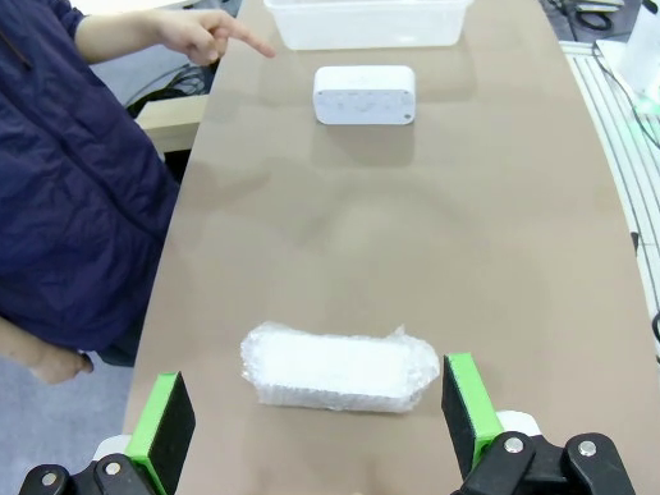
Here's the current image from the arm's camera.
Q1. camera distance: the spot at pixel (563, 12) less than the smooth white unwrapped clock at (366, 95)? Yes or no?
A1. no

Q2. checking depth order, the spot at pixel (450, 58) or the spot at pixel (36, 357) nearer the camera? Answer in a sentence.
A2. Looking at the spot at pixel (450, 58) and the spot at pixel (36, 357), what sits nearer the lens is the spot at pixel (36, 357).

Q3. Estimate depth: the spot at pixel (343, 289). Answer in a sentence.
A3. The spot at pixel (343, 289) lies at roughly 51.5 cm from the camera.

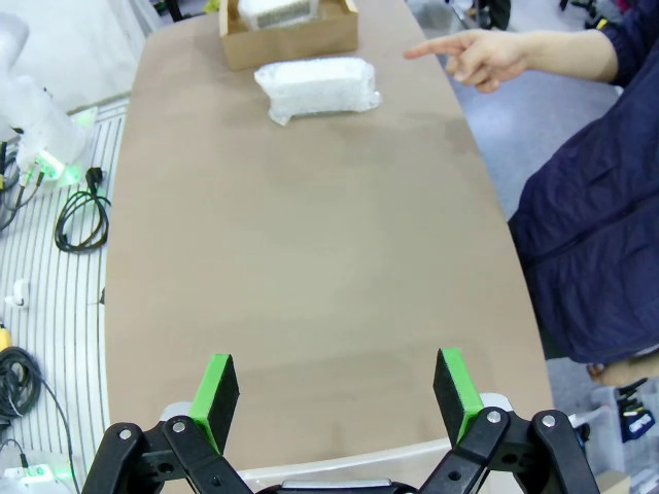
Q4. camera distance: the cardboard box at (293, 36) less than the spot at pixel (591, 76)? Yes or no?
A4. no

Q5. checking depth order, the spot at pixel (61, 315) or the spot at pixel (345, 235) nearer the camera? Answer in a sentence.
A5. Looking at the spot at pixel (61, 315) and the spot at pixel (345, 235), what sits nearer the lens is the spot at pixel (345, 235).

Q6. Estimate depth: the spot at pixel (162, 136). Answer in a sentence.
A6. The spot at pixel (162, 136) lies at roughly 58.3 cm from the camera.

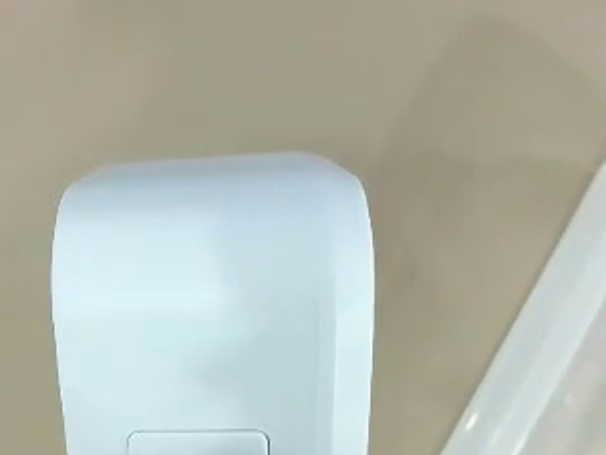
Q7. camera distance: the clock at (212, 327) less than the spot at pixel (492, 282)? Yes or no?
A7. yes

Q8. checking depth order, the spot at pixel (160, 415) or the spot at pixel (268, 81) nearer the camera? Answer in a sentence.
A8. Looking at the spot at pixel (160, 415) and the spot at pixel (268, 81), what sits nearer the lens is the spot at pixel (160, 415).

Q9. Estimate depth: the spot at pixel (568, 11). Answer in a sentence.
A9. The spot at pixel (568, 11) lies at roughly 46.2 cm from the camera.

